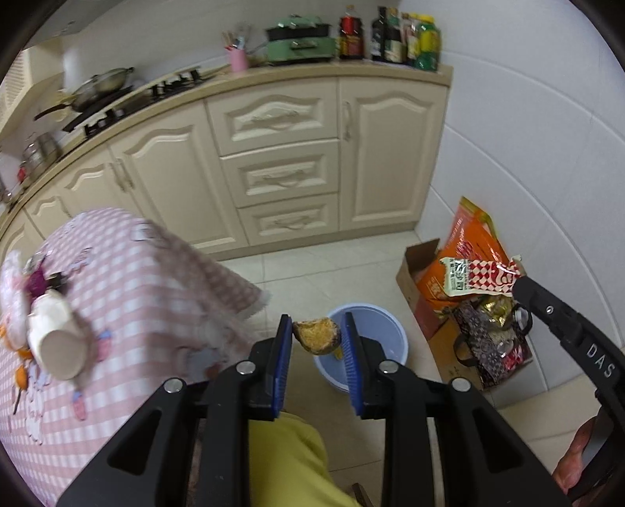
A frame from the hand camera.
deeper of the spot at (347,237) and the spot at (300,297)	The spot at (347,237)
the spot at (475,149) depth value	23.8 inches
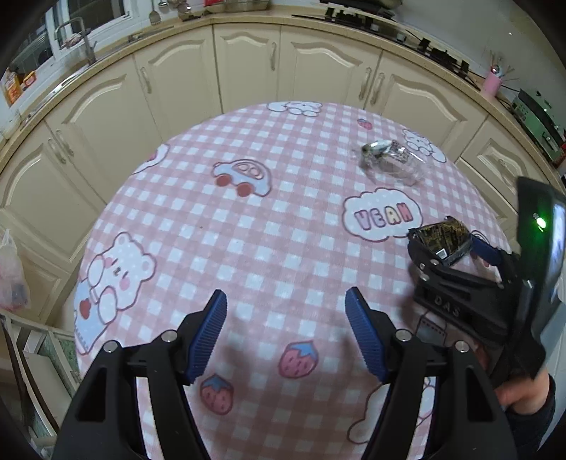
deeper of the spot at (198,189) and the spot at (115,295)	The spot at (198,189)
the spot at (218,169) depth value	8.4 inches
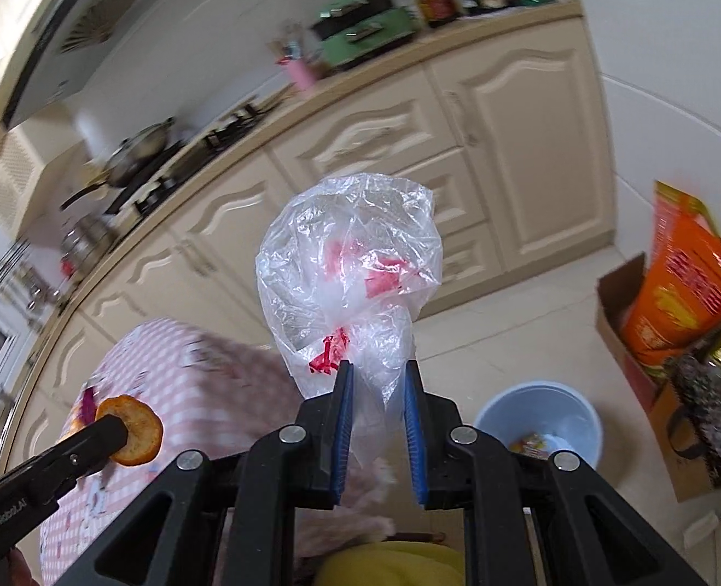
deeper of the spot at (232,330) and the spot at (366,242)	The spot at (232,330)
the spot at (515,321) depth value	37.2 inches
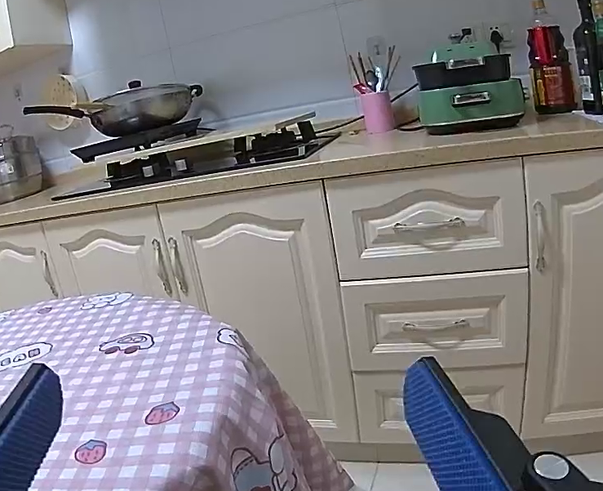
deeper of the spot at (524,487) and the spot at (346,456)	The spot at (346,456)
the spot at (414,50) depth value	54.3 inches
